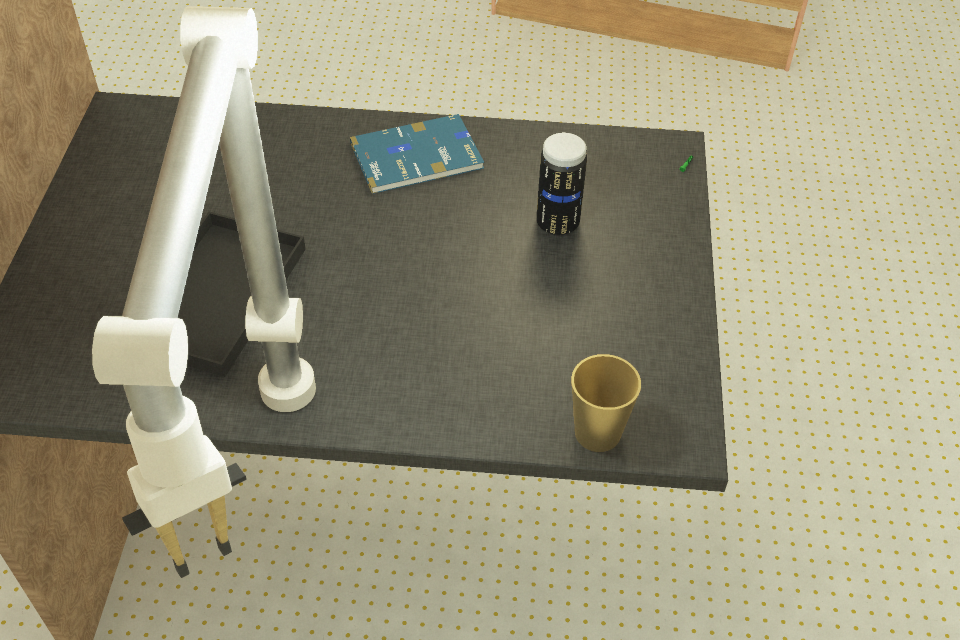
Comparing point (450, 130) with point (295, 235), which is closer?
point (295, 235)

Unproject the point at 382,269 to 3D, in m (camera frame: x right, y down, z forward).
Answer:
(-0.141, -0.073, 1.612)

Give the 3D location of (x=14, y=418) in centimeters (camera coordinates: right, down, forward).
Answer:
(-59.8, 12.6, 143.3)

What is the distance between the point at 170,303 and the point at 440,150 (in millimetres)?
923

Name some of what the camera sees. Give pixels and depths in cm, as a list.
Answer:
- book (416, 153): 175.8 cm

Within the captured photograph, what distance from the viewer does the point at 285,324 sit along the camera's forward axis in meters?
1.329

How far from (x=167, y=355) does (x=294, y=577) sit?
4.446 feet

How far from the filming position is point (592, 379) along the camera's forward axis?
1399mm

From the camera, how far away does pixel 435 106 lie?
3.053 metres

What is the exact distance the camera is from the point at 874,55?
323.3 centimetres

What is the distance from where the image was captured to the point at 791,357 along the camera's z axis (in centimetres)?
249.6

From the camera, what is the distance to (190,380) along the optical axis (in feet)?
4.844

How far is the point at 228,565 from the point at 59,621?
1.141ft

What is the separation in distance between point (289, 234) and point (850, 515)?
1.296 m

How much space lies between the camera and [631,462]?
1.402 meters

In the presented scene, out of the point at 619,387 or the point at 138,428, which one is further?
the point at 619,387

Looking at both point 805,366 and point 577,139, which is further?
point 805,366

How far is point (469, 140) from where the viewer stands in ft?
5.839
